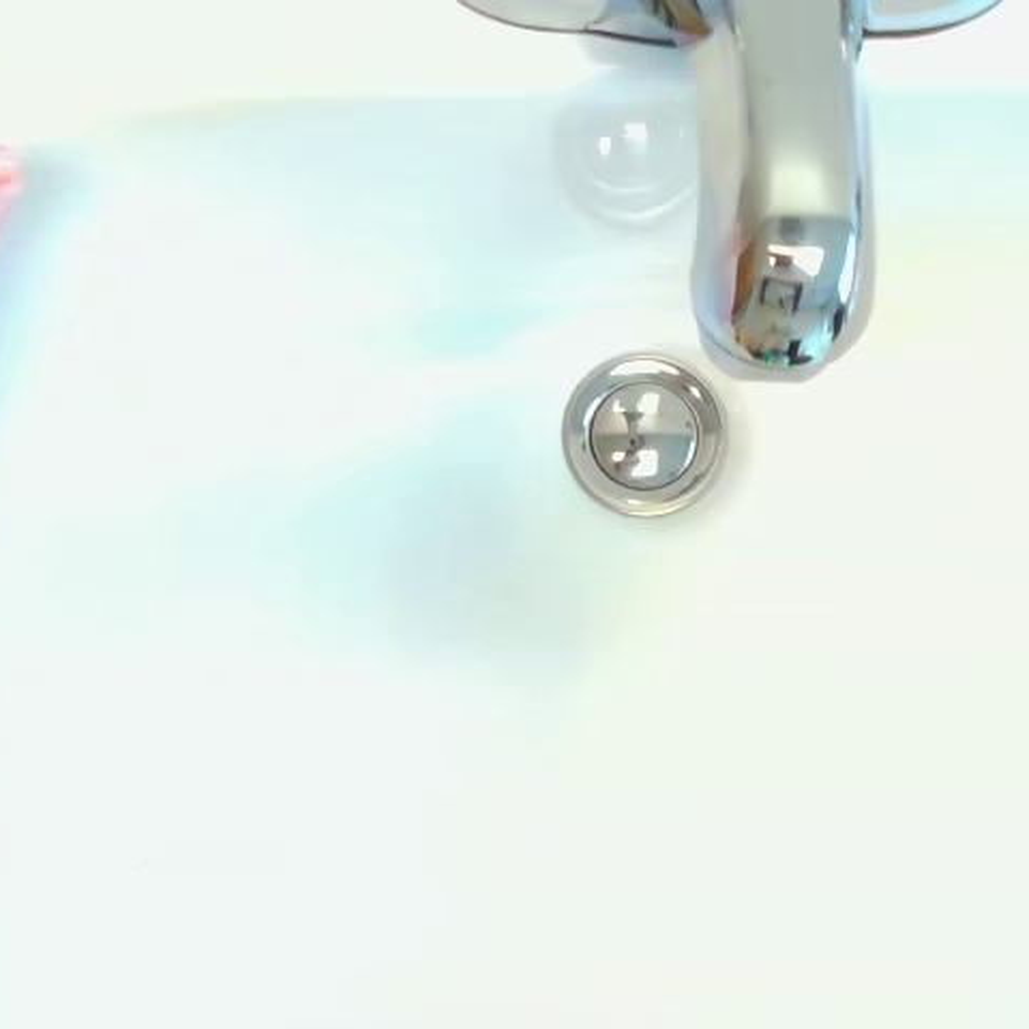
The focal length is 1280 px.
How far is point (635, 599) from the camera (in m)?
0.380
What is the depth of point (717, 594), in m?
0.379
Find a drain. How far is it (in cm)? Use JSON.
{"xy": [644, 419], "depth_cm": 38.0}
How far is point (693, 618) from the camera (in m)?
0.379
